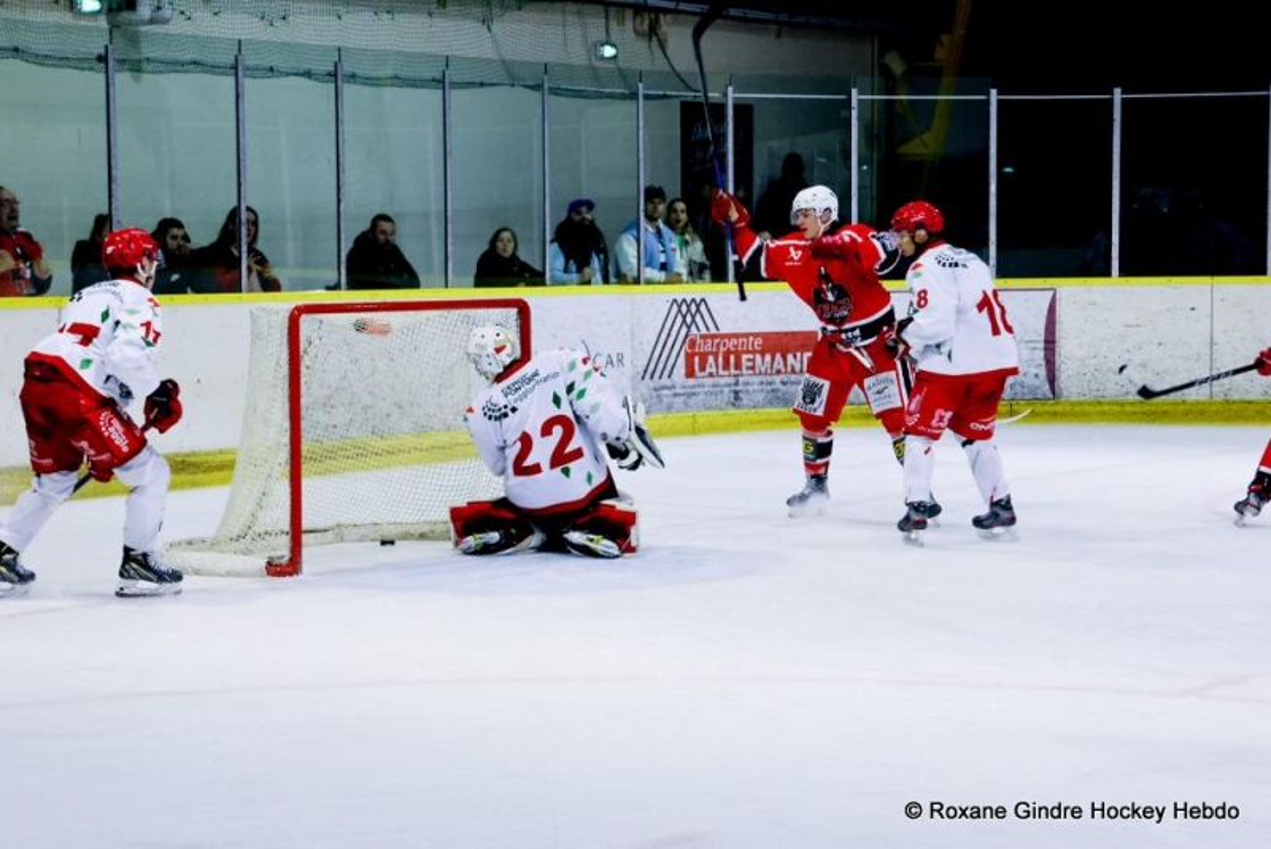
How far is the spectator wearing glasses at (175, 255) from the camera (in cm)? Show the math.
Edges: (174, 217), (177, 293)
True size ≈ 36.5 cm
Size in pixels = sqrt((177 - 174)^2 + (293 - 217)^2) = 76 px
Focal length ≈ 3700 px
Distance from the camera = focal length * true size / size in pixels = 3700 * 36.5 / 76 = 1777.0 cm
